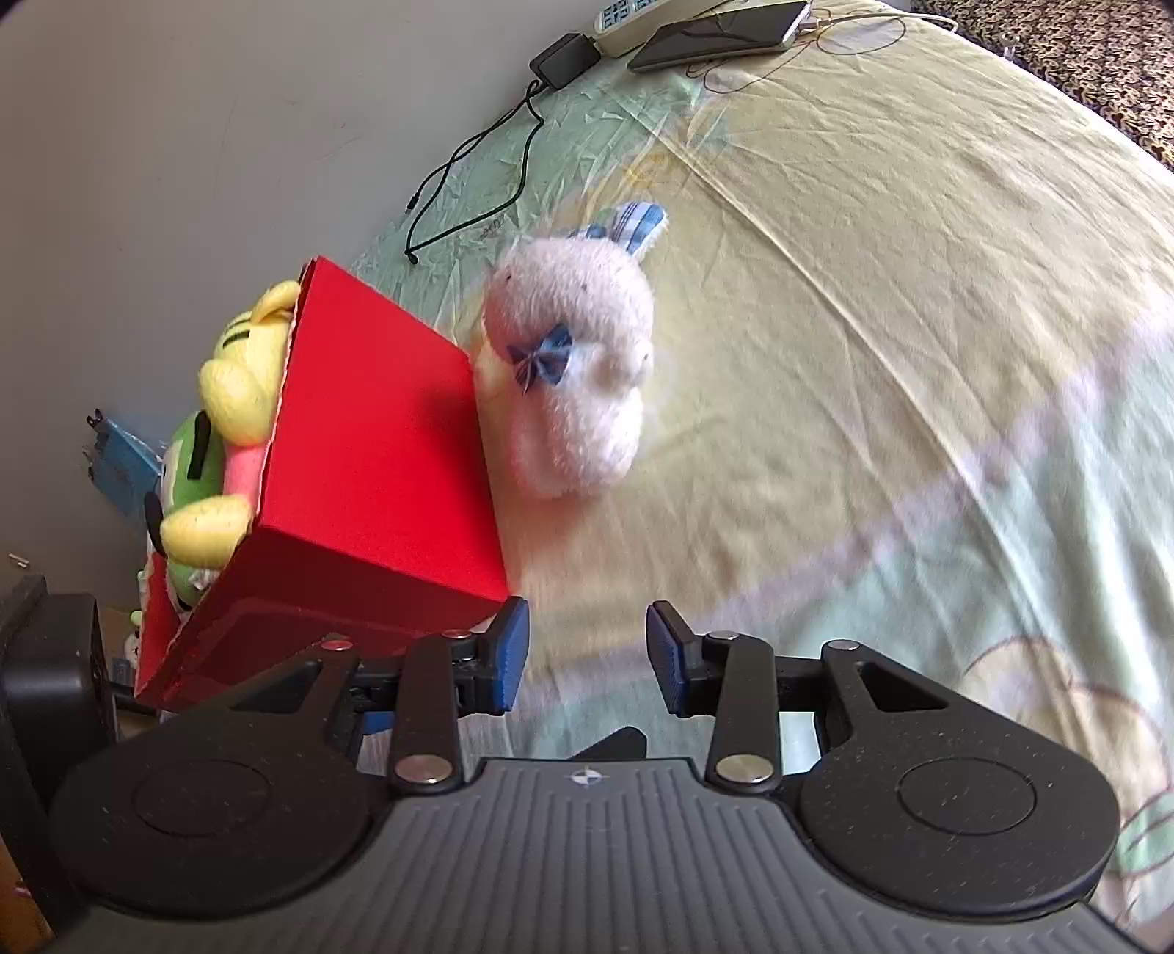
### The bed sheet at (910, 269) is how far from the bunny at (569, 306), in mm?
Close to 144 mm.

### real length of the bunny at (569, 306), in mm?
It's 119 mm long.

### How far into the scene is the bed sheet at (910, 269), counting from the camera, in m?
0.184 m.

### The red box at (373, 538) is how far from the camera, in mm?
206 mm from the camera.

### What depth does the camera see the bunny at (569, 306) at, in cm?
Around 21.7 cm.

